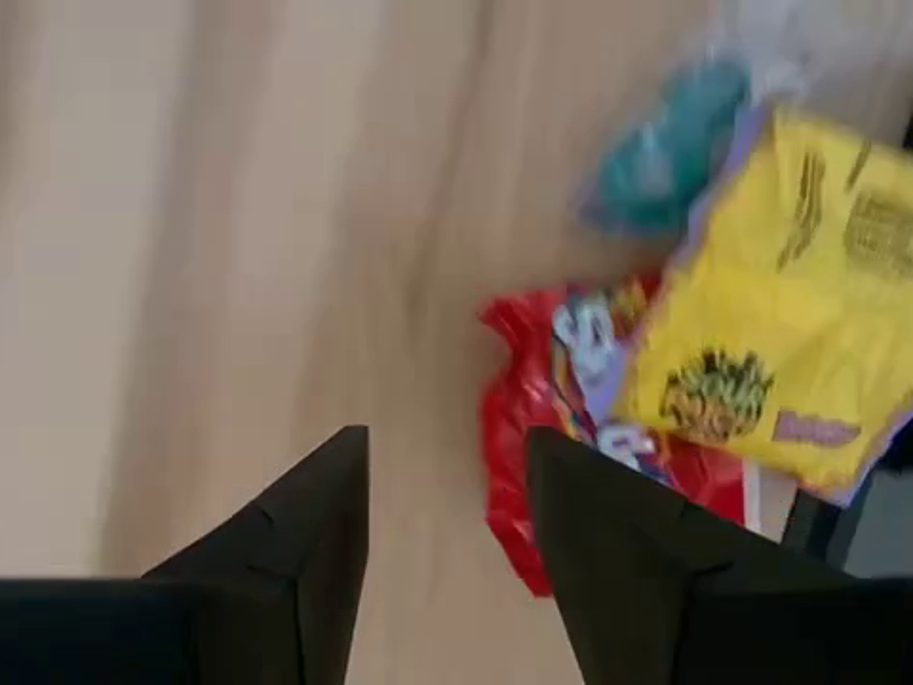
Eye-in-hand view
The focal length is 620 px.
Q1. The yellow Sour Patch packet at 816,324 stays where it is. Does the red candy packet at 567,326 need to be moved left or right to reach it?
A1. right

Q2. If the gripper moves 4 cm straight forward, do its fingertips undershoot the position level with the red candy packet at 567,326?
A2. yes

